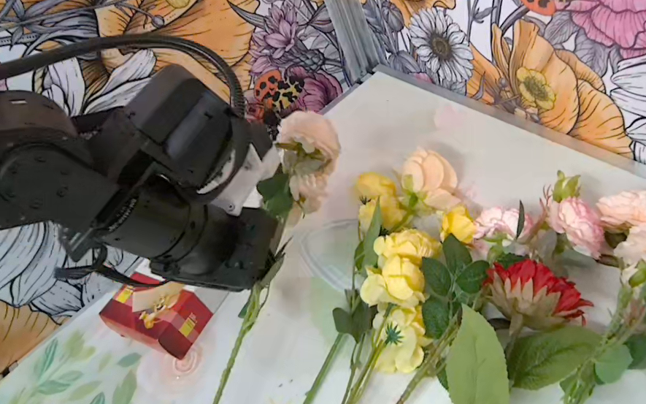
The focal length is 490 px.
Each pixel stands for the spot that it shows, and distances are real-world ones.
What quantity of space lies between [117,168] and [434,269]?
27.5 centimetres

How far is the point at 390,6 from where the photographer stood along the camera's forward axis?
712 mm

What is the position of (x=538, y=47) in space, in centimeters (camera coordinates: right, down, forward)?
(25.6, -17.0, 53.0)

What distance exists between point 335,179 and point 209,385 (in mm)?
264

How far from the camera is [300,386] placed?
1.649 ft

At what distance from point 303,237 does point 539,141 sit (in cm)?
31.3

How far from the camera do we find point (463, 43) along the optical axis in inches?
25.05

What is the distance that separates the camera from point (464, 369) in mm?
415

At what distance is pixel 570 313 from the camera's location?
15.88 inches

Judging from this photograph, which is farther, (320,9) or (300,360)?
(320,9)

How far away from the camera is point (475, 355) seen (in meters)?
0.406

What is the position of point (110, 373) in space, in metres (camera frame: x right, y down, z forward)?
(-0.216, 0.169, 0.606)

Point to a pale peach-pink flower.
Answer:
(307, 152)

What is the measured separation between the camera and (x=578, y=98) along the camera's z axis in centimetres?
53.0

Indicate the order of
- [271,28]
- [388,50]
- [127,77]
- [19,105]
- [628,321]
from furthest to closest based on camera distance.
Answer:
[388,50], [271,28], [127,77], [628,321], [19,105]

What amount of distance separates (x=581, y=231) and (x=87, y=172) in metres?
0.396

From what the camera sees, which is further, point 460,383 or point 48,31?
point 48,31

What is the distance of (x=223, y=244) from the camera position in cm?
44.4
